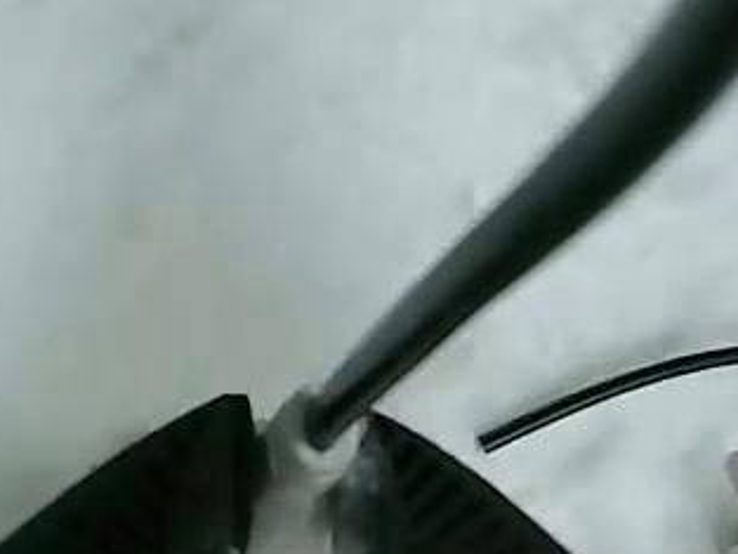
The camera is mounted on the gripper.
[request] Can you measure the spot at (531, 76) to the small white plug at (281, 541)?
[reply] about 5.1 inches
[request] What's the range from the camera to the spot at (531, 76)?
[reply] about 9.0 inches
[request] How far apart are the spot at (22, 545) and the spot at (715, 522) in real space, point to point?
[reply] about 5.3 inches
[request] How far back from the lens is the small white plug at (281, 541)?
[reply] about 5.3 inches
[request] The spot at (647, 519) and the spot at (732, 465): distance?
[reply] about 0.8 inches
[request] Who's closer to the camera, the spot at (647, 519) or the spot at (22, 545)?
[reply] the spot at (22, 545)
